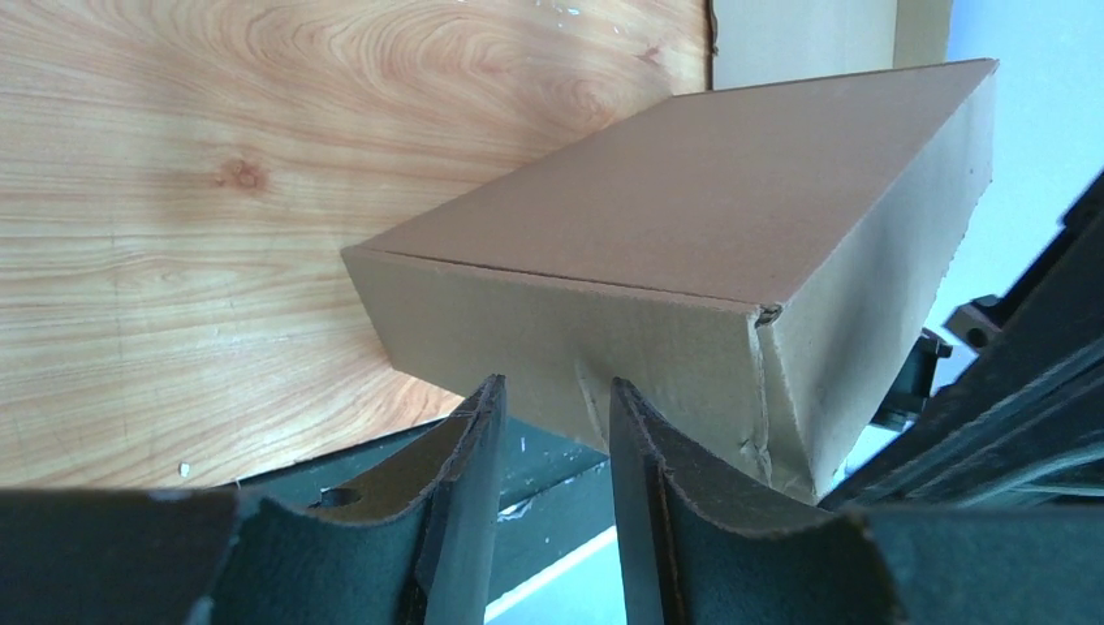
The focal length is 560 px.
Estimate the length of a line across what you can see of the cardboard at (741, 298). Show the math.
Real size ~ 22.7 cm
Endpoints: (385, 342), (942, 274)
Size in the image = sqrt((942 - 385)**2 + (342 - 274)**2) = 561 px
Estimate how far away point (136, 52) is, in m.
0.174
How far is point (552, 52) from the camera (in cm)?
30.0
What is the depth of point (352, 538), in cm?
4.3
